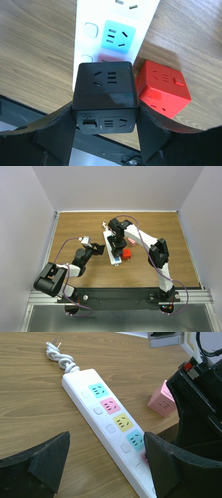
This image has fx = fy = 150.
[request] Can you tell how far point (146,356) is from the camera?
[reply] roughly 53.2 centimeters
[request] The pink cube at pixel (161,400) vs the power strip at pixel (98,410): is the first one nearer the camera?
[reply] no
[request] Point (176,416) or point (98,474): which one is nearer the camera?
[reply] point (98,474)
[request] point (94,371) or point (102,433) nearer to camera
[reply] point (102,433)
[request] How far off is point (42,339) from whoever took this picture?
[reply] roughly 36.6 centimeters
